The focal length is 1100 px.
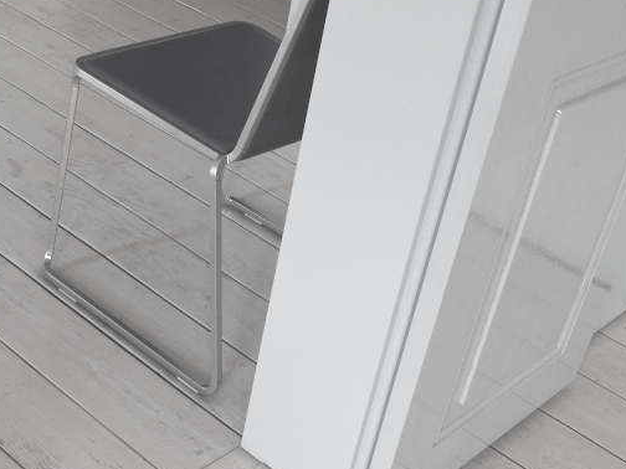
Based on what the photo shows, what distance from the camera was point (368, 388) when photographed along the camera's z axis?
1635 mm

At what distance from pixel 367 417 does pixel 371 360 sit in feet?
0.35

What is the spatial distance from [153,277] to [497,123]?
108cm

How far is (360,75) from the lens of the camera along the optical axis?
1.48m

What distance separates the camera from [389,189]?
4.93 feet

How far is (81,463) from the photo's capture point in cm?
176

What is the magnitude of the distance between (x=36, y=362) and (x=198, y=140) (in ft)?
1.66

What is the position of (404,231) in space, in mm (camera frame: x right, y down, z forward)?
(123, -4, 1507)

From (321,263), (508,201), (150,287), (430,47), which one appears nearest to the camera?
(430,47)

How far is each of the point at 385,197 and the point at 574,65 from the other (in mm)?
295

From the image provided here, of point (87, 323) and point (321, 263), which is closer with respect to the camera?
point (321, 263)

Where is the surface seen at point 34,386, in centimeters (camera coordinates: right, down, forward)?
(-49, 27, 190)

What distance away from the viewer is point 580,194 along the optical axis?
171cm

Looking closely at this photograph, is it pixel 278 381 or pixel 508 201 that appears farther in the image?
pixel 278 381

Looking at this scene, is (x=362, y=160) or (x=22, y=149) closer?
(x=362, y=160)

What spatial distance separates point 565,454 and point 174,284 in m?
0.83

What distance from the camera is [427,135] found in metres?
1.44

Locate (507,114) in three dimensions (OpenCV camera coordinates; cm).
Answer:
(24, -15, 137)

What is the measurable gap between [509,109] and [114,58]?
3.00ft

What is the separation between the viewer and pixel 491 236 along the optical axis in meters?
1.51

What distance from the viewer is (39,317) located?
6.80 feet

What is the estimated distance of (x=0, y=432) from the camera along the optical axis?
1.79m

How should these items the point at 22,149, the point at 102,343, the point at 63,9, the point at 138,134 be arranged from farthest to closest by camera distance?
the point at 63,9 > the point at 138,134 > the point at 22,149 > the point at 102,343
